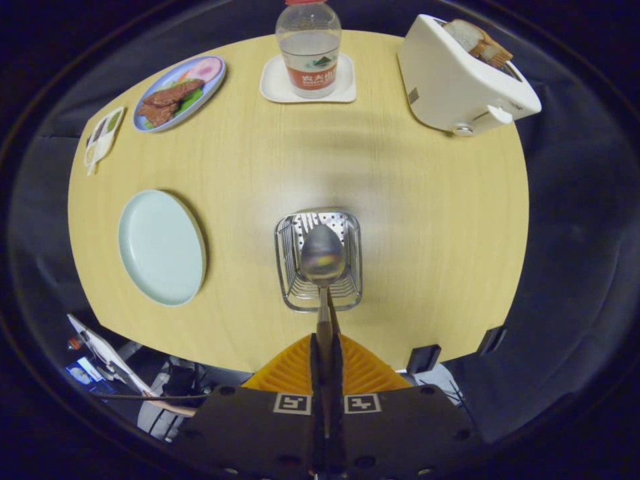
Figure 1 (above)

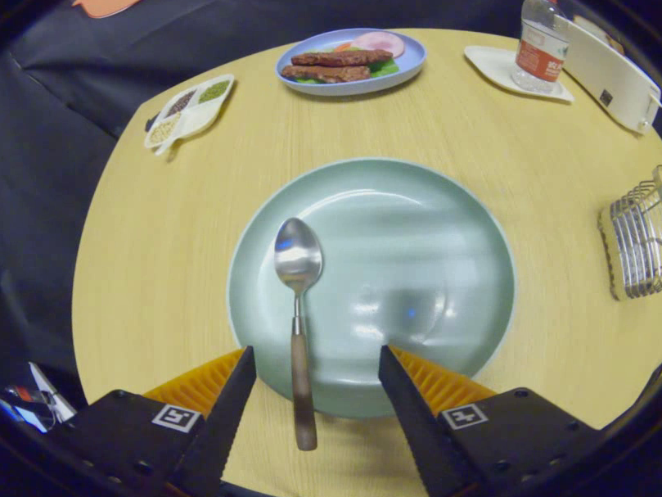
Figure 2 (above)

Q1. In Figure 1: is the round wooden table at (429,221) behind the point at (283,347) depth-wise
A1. no

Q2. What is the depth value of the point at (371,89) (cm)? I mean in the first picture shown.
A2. 24.4 cm

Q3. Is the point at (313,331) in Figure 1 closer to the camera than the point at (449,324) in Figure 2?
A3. no

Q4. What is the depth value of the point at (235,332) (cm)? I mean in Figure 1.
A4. 32.6 cm

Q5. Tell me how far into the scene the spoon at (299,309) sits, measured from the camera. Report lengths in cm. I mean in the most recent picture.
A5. 18.8 cm

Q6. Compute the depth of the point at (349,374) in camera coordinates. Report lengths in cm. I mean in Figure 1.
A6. 8.7 cm

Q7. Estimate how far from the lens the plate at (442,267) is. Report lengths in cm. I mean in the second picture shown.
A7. 18.2 cm

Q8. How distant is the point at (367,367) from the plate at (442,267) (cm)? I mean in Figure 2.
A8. 10.0 cm

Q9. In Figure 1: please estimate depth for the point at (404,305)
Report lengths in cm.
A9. 31.6 cm

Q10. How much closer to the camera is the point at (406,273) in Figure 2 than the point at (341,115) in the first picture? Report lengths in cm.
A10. 6.8 cm

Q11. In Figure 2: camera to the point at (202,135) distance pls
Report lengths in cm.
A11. 30.3 cm

